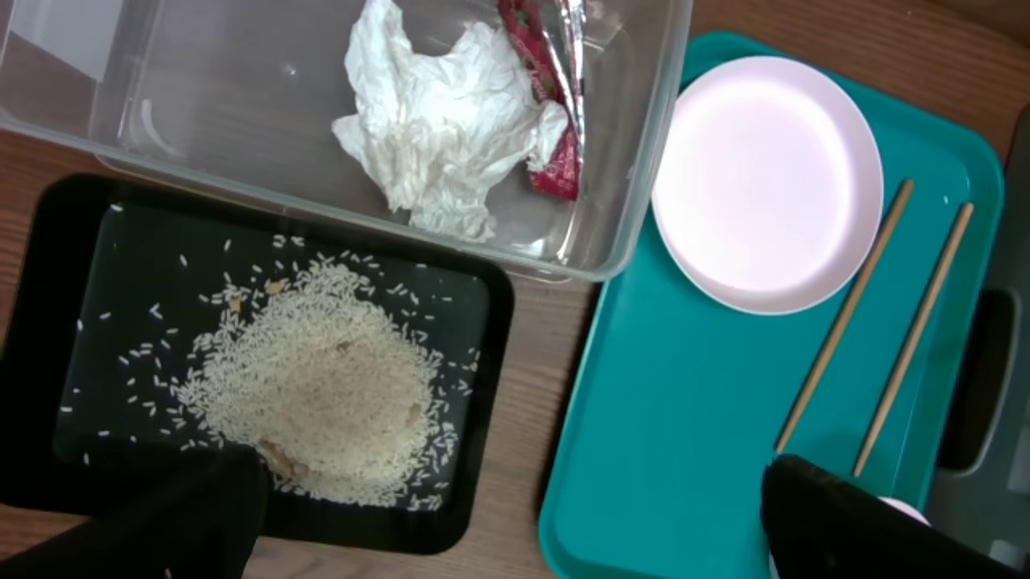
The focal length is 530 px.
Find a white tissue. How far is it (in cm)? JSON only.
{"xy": [448, 126], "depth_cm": 32.7}
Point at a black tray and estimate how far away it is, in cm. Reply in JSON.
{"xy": [87, 279], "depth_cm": 31.9}
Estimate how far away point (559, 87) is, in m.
0.313
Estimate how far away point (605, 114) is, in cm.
37.0
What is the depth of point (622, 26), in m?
0.369
